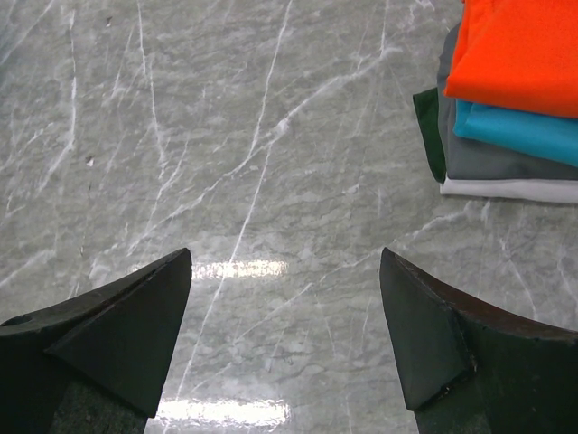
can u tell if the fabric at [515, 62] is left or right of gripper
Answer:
Hmm, right.
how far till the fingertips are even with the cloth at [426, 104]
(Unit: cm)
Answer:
It's 22.4cm.
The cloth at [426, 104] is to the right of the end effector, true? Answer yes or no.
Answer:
yes
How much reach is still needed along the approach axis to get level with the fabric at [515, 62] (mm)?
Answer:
Roughly 148mm ahead of the tips.
